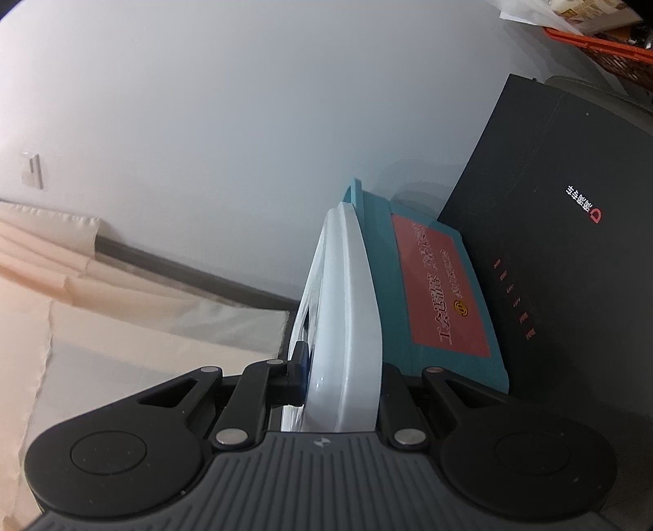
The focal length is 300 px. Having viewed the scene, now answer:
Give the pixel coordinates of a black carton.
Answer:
(571, 245)

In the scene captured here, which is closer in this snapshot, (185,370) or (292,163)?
(185,370)

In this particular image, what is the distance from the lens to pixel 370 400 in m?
0.08

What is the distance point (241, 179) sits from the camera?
0.41m

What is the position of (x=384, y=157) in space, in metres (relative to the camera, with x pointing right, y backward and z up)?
(0.081, -0.372, 0.157)

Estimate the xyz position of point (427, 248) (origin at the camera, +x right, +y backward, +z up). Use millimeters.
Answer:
(103, -288, 28)

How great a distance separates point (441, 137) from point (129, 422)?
41.0cm

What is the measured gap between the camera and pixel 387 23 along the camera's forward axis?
248 millimetres

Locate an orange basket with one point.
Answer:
[604, 45]

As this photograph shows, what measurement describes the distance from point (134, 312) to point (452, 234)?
46.1cm

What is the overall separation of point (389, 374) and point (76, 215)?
25.55 inches

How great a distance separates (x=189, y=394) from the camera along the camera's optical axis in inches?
2.78

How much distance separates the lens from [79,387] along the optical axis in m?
0.30

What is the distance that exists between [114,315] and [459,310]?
1.506 feet

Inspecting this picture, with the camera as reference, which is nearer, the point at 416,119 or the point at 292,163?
the point at 416,119

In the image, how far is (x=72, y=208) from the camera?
44.1 centimetres

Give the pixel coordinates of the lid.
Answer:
[347,319]

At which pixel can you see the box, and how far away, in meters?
(441, 302), 0.239 meters

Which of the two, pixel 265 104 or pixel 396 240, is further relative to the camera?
pixel 265 104

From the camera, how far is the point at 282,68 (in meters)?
0.30

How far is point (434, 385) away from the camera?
0.08 meters
